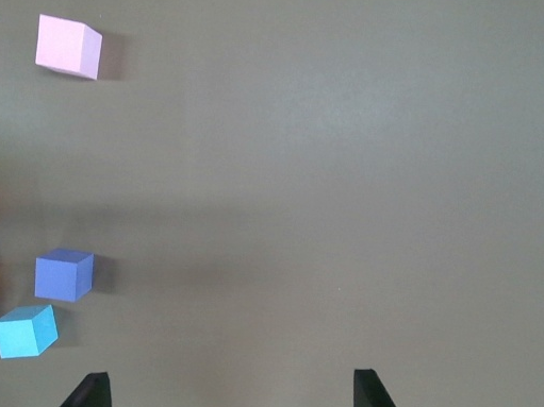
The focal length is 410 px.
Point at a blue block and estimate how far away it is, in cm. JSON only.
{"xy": [62, 269], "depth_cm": 59.4}
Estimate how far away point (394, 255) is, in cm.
64.1
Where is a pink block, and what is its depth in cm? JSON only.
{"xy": [69, 46], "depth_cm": 53.5}
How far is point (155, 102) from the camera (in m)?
0.60
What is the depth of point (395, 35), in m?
0.58
